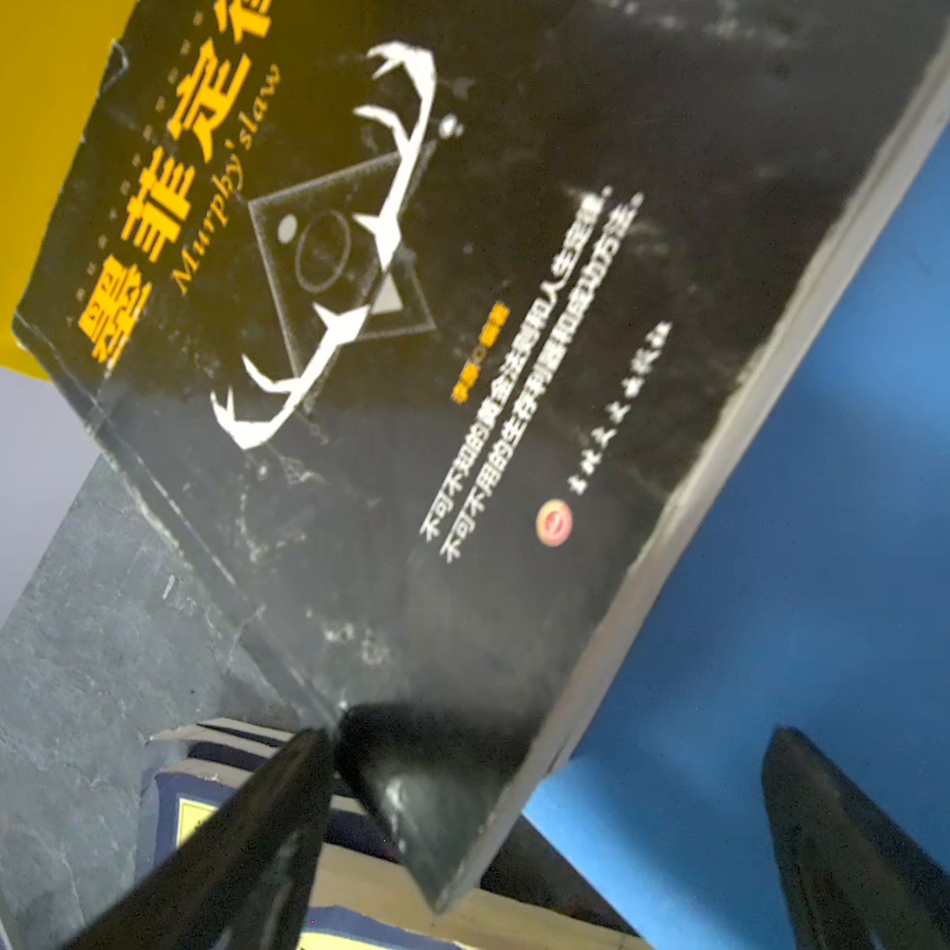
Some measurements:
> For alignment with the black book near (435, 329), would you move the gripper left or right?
Confirmed: left.
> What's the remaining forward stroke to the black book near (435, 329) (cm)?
About 3.9 centimetres, forward only.
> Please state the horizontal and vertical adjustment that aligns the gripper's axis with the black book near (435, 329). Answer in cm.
The gripper should go 1.9 centimetres to the left and 6.2 centimetres up.
